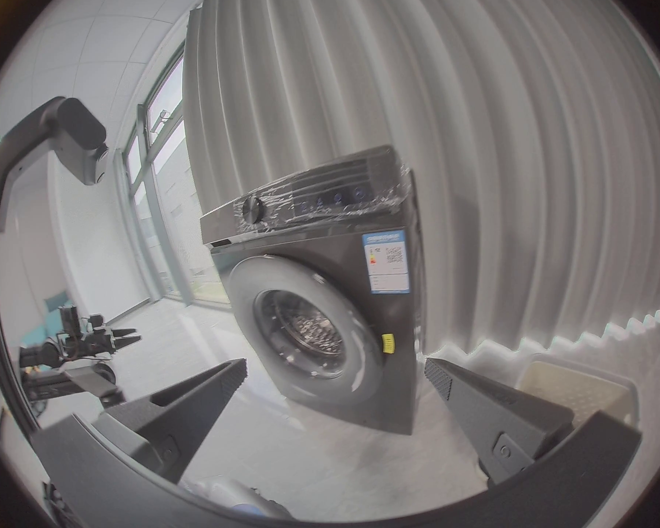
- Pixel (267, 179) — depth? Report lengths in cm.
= 85.9
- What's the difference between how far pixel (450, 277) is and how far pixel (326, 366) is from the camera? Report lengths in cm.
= 18.5
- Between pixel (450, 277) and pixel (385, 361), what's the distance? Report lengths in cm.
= 52.1
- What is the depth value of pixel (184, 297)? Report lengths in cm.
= 222.7
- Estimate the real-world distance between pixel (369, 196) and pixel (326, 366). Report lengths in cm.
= 48.0
